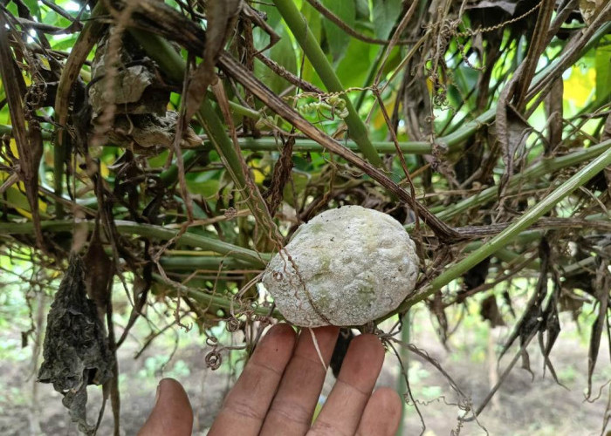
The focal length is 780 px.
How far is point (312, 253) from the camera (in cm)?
41.8
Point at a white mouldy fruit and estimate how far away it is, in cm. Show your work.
Pixel: (343, 269)
Edges: (270, 291), (413, 246)
Apparent size = √((413 - 270)² + (291 - 246)²) = 150 px
Real size ≈ 8.0 cm
Distance = focal length · real size / apparent size = 780 · 8.0 / 150 = 41.6 cm
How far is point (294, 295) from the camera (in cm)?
41.6
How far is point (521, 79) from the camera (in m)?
0.438
